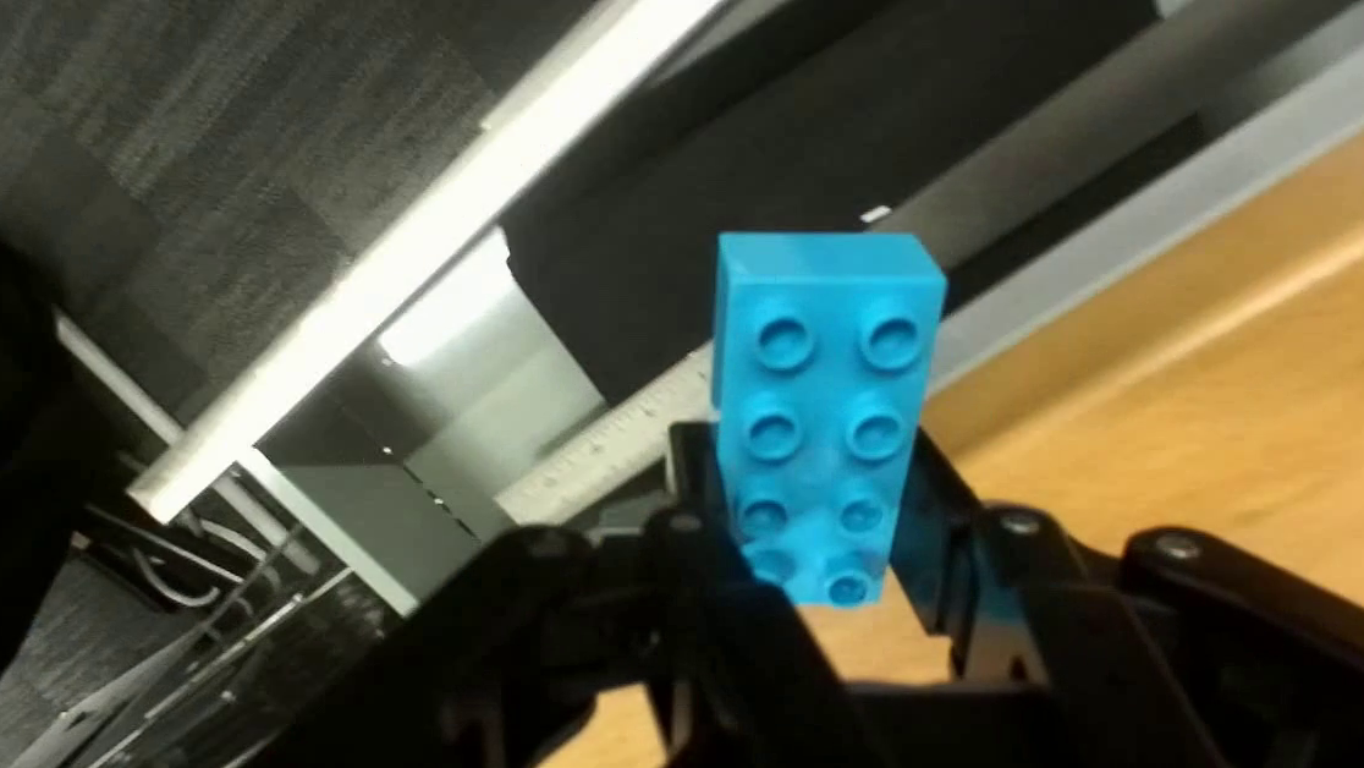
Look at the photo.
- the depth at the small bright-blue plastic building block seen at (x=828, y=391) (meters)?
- 0.144 meters
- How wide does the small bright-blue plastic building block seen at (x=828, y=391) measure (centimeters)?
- 3.4 centimeters
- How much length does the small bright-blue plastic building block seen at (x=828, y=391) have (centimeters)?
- 6.6 centimeters
